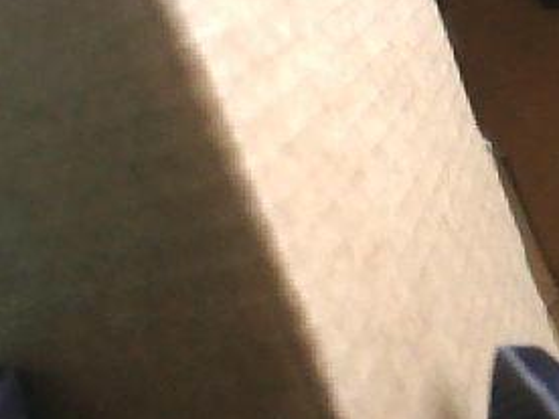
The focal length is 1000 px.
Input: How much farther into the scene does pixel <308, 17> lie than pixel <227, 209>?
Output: ~2.7 centimeters
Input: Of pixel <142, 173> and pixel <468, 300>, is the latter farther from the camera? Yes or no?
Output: yes
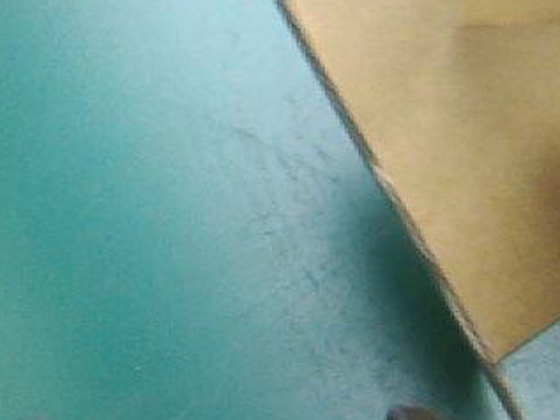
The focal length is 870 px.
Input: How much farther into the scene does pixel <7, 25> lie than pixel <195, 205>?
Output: ~6.2 centimeters
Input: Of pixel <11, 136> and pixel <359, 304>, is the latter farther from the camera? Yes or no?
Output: no
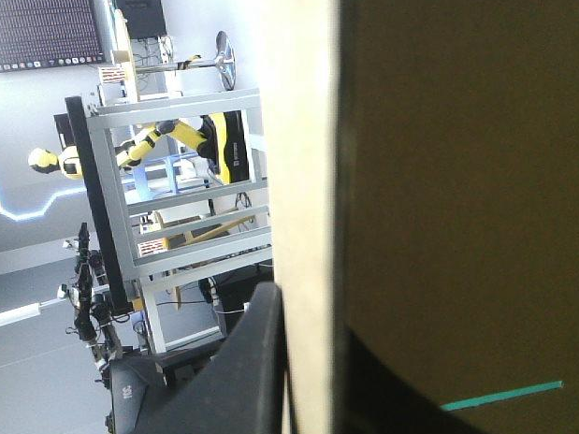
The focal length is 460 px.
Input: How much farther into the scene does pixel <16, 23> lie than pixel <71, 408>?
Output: ~90.2 centimeters
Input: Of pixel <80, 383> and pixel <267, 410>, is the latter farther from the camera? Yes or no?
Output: no
